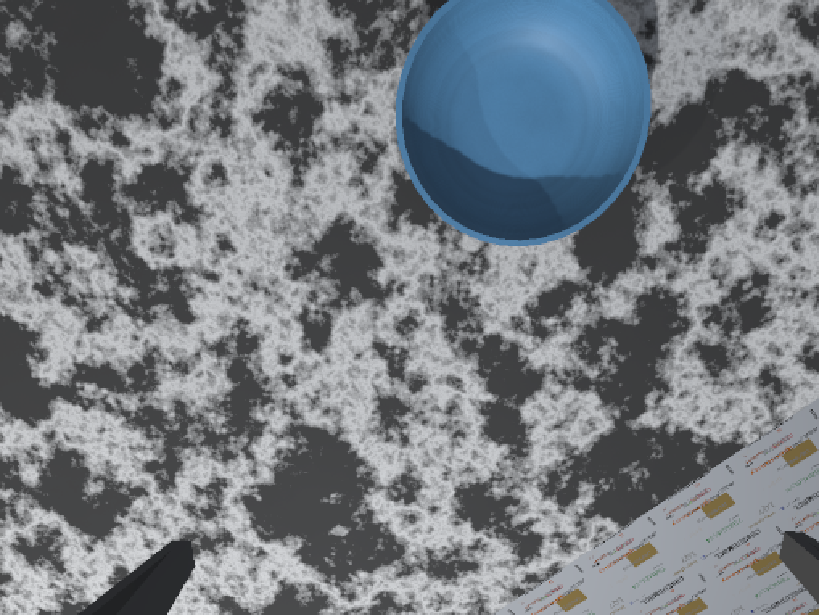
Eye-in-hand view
(1) Side of the bowl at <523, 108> with respect to the end effector: left or right?
Solution: Right, that's it.
(2) What vertical jog, in the gripper's frame, puts the fingertips in line with the bowl? In cm, please.
Solution: Around 10.5 cm up, I think.
(3) Current distance from fingertips to the surface at <489, 287>? In cm, please.
Solution: About 20.1 cm from the surface at <489, 287>.
(4) Please give the horizontal and the vertical move that line up the jaws with the surface at <261, 205>. In cm, please.
Solution: The offset is 10.4 cm to the left and 5.9 cm up.
(5) How much more forward travel do the fingers need to be level with the bowl? In cm, please.
Solution: Still 19.2 cm.
(6) Should the hand be moved left or right to match up with the surface at <816, 322>?
Solution: Right, that's it.
